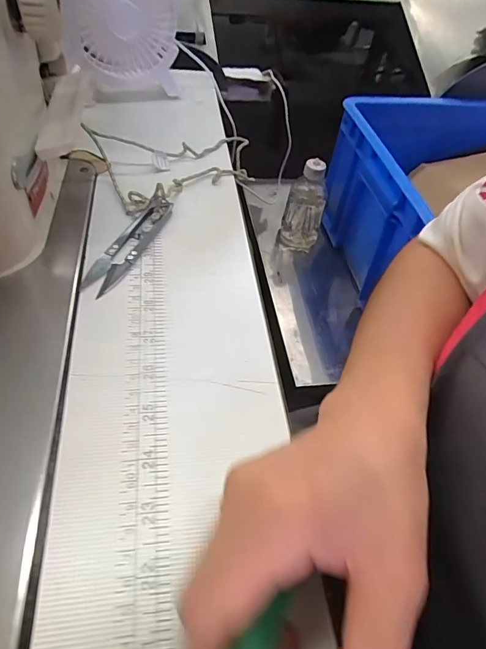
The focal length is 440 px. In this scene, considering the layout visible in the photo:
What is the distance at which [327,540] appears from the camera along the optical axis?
0.483 ft

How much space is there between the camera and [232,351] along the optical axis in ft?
0.894

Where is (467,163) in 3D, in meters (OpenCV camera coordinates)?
(0.366, -0.263, 0.717)

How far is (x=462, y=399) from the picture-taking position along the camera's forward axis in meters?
0.203

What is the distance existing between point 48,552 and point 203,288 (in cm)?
17.6

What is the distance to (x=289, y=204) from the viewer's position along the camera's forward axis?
696mm

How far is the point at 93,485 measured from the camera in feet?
0.694

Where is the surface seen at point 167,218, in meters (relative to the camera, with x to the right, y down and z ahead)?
(-0.059, -0.082, 0.337)

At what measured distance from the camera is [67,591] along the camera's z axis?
0.607 feet

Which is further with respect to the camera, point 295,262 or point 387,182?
point 295,262

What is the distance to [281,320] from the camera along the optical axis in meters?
0.627

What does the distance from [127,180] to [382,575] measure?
327mm

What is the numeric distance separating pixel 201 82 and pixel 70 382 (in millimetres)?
423

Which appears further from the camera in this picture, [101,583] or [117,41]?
[117,41]

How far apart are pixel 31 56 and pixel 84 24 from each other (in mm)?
147

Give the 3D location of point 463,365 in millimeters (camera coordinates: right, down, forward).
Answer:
(101, 18, 206)

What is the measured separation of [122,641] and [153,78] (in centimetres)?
48.3

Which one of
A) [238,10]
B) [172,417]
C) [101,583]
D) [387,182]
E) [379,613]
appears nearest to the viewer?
[379,613]

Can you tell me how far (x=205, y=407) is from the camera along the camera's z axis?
0.808 ft

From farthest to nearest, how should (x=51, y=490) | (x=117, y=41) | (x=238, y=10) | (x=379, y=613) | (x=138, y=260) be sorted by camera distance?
(x=238, y=10), (x=117, y=41), (x=138, y=260), (x=51, y=490), (x=379, y=613)

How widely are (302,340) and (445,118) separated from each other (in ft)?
1.518

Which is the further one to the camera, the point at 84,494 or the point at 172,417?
the point at 172,417

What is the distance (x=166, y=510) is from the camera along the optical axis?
21.0 cm
